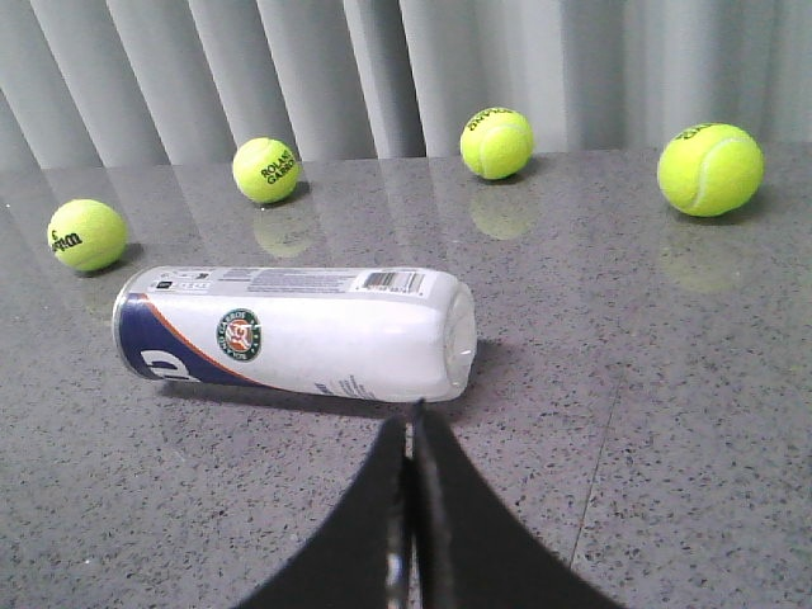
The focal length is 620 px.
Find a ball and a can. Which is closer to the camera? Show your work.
Ball: at (712, 165), depth ~ 43.0 cm
Can: at (385, 335), depth ~ 31.3 cm
Depths: 31.3 < 43.0
Closer to the camera: can
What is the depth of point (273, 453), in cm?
33.9
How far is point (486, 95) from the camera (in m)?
0.691
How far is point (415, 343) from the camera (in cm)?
30.9
